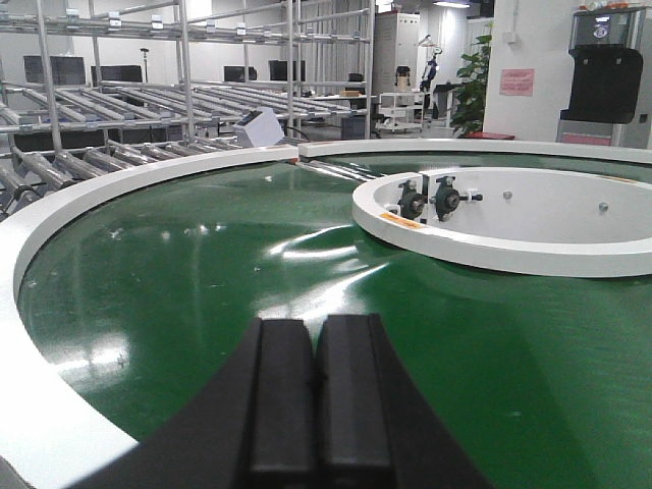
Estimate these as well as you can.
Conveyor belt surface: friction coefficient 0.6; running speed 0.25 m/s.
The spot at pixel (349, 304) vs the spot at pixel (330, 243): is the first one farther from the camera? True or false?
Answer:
false
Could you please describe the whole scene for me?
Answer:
A wide, glossy green conveyor belt with white edges curves through a bright indoor space, with dark gripper fingers in the foreground. Metal racks with rows of rails stand behind it on the left. Further back there are white walls or partitions, a leafy plant and some dark screen-like panels.
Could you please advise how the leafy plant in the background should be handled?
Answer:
Gently, without crushing the leaves.
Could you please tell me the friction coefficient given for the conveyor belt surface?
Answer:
0.6
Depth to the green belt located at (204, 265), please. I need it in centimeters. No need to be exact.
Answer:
Looks like 67 centimetres.
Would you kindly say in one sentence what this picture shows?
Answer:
It shows a curved green conveyor belt with white borders in an industrial-looking room, seen from behind a dark gripper.
